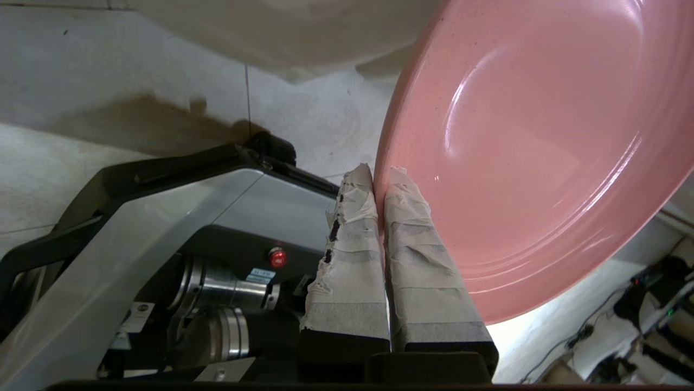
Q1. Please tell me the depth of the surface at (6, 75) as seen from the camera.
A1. approx. 0.467 meters

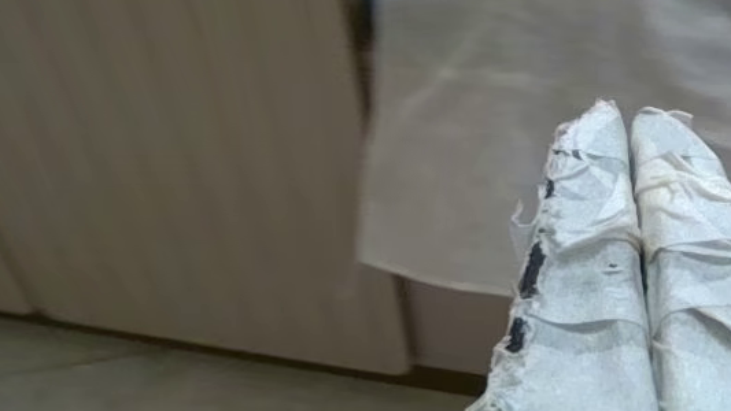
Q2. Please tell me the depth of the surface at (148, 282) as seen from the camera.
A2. approx. 0.928 meters

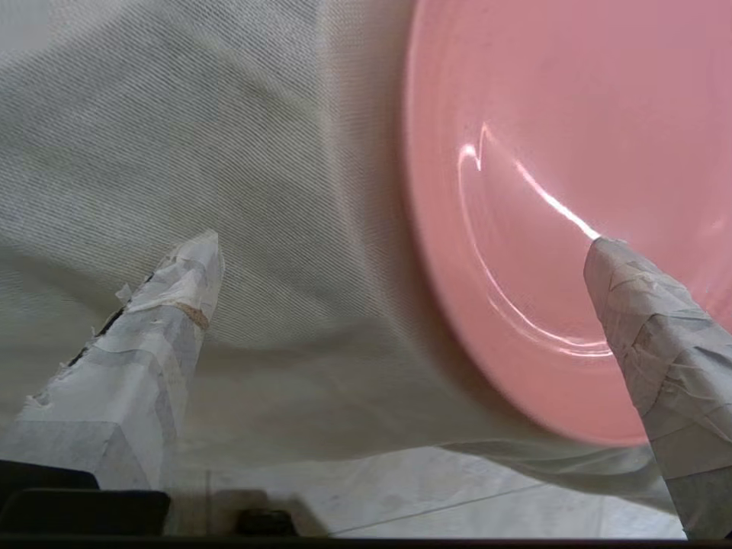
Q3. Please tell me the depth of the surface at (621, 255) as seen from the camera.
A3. approx. 0.111 meters

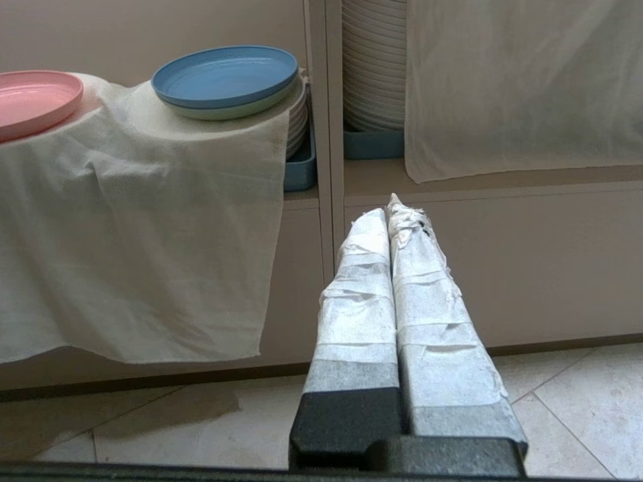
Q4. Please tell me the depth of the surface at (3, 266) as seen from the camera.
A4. approx. 0.540 meters

